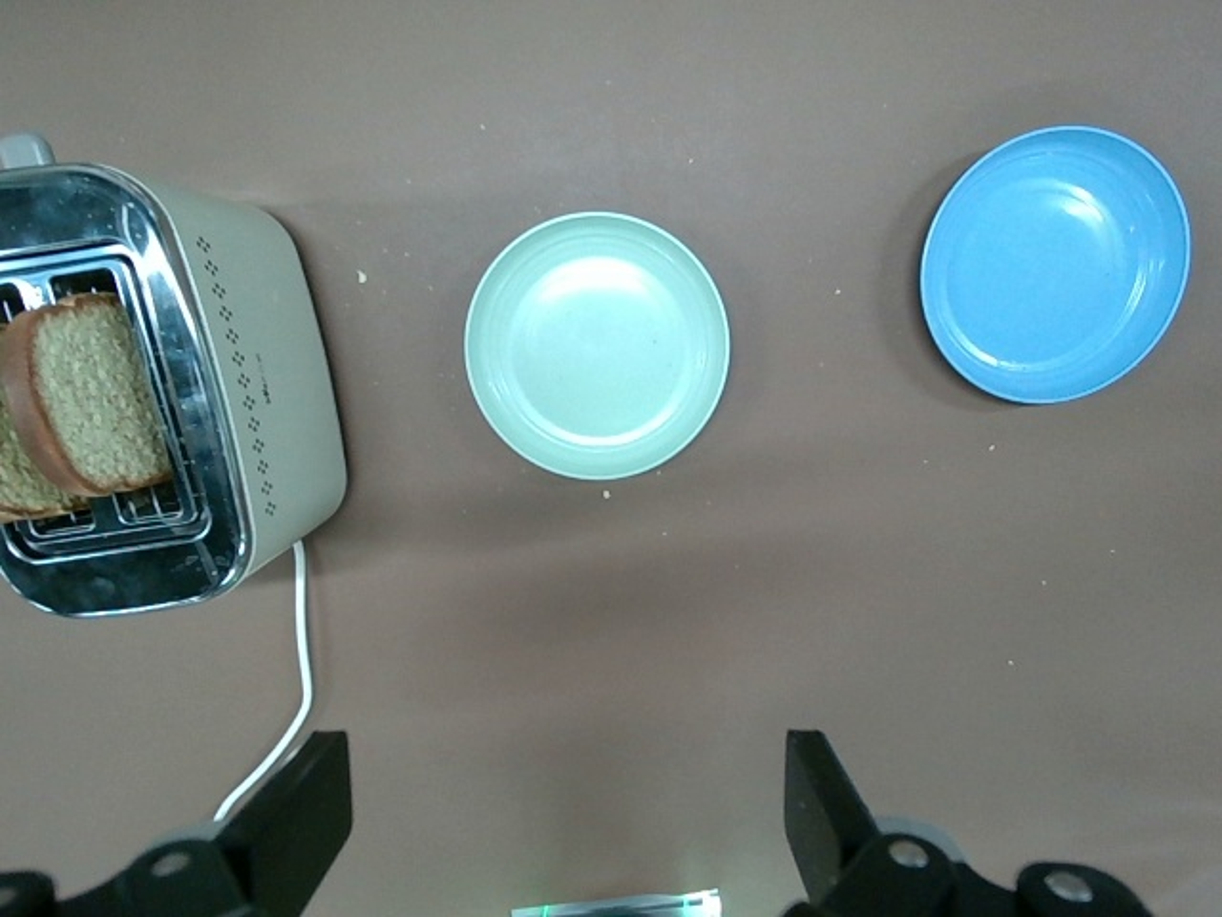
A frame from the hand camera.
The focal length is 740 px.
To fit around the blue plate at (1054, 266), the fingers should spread 19.8cm.
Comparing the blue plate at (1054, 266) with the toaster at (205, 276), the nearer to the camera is the toaster.
